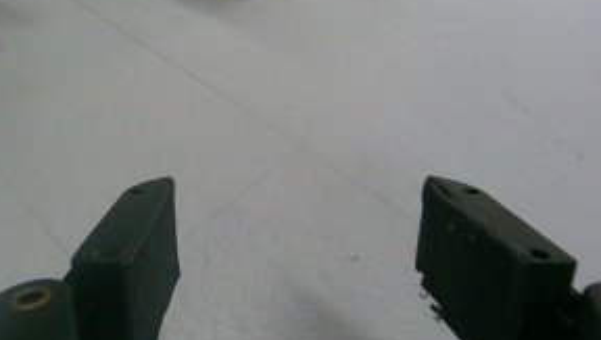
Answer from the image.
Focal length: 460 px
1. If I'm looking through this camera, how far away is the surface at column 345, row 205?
6.5 inches
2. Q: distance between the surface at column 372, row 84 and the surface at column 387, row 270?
3.7 inches
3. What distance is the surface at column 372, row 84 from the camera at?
8.3 inches
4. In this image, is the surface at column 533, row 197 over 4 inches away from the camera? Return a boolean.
true
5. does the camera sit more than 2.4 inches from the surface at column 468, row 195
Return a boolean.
true
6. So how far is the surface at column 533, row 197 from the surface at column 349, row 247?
2.8 inches
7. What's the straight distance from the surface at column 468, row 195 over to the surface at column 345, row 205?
2.9 inches
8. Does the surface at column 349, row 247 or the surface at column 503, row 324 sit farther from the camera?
the surface at column 349, row 247
